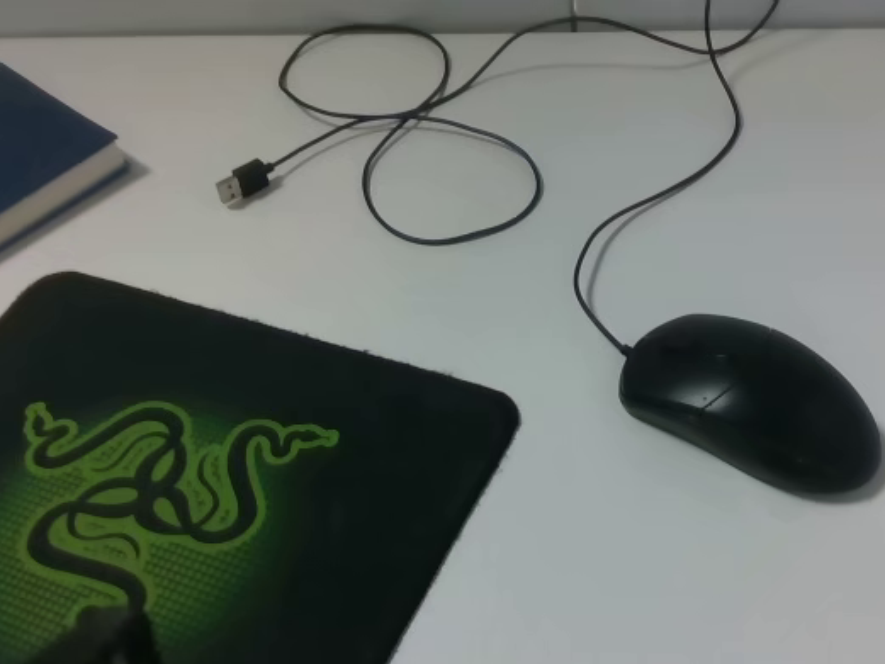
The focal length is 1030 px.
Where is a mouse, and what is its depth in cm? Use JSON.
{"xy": [726, 382], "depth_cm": 42.1}
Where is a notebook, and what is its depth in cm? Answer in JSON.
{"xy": [43, 157], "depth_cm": 58.7}
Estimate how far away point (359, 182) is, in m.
0.575
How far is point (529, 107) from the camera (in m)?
0.603
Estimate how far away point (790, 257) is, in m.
0.507
